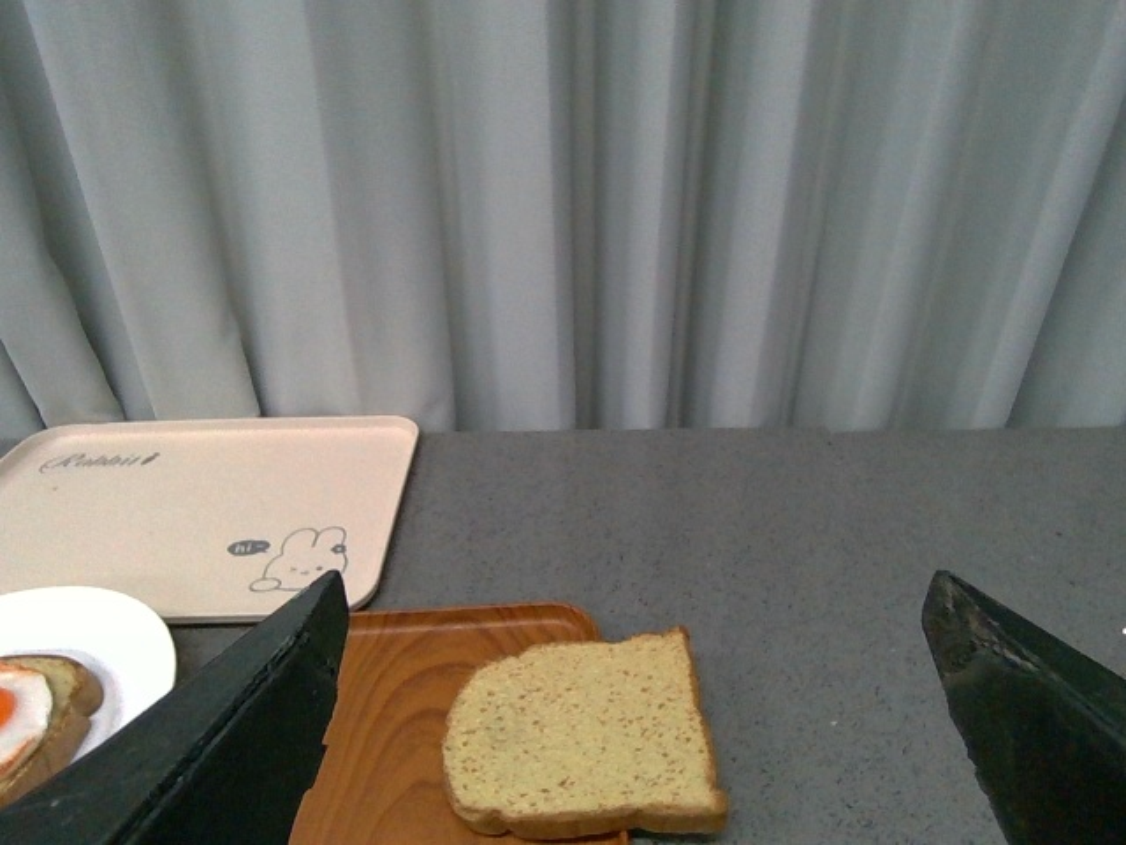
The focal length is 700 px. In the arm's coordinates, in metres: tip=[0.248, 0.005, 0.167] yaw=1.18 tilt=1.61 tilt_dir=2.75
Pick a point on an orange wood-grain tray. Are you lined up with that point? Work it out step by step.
Orange wood-grain tray: at (409, 661)
Where the gripper would land if it went straight down: below the image
Gap right in the image ≈ -0.115 m
Gap up in the image ≈ 0.253 m
Image right, in the arm's axes = (cos(yaw), sin(yaw)) = (cos(1.18), sin(1.18)) = (0.381, 0.925)
Image up, in the arm's axes = (-sin(yaw), cos(yaw)) = (-0.925, 0.381)
Move = gap right × image right + gap up × image up = -0.115 × (0.381, 0.925) + 0.253 × (-0.925, 0.381) = (-0.278, -0.010) m
Goal = tip + move = (0.248, 0.005) + (-0.278, -0.010) = (-0.030, -0.005) m
Length of the move = √((-0.278)² + (-0.010)²) = 0.278 m
Lined up (within 0.02 m)? 0.278 ≥ 0.02, so no
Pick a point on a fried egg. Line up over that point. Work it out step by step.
Fried egg: at (25, 694)
Where the gripper would land if it went straight down: below the image
Gap right in the image ≈ -0.311 m
Gap up in the image ≈ 0.193 m
Image right, in the arm's axes = (cos(yaw), sin(yaw)) = (cos(1.18), sin(1.18)) = (0.381, 0.925)
Image up, in the arm's axes = (-sin(yaw), cos(yaw)) = (-0.925, 0.381)
Move = gap right × image right + gap up × image up = -0.311 × (0.381, 0.925) + 0.193 × (-0.925, 0.381) = (-0.297, -0.214) m
Goal = tip + move = (0.248, 0.005) + (-0.297, -0.214) = (-0.049, -0.209) m
Length of the move = √((-0.297)² + (-0.214)²) = 0.366 m
Lined up to begin with (within 0.02 m)? 0.366 ≥ 0.02, so no
